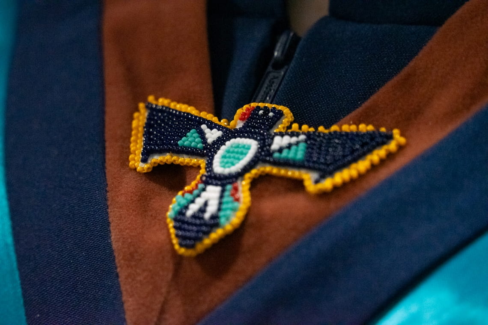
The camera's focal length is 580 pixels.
<question>Under 10cm from the camera, the beaded pin?</question>
<answer>No</answer>
<question>What's the distance to the spot at column 395, row 276 from the camera position? No need to be exact.</question>
<answer>14cm</answer>
<question>How long would a straight line from the zipper at column 276, row 67 to the beaded pin at column 244, row 160 be? No need to be exact.</question>
<answer>5cm</answer>
<question>The spot at column 442, row 119 and the spot at column 311, row 74: which of them is farther from the lens?</question>
<answer>The spot at column 311, row 74</answer>
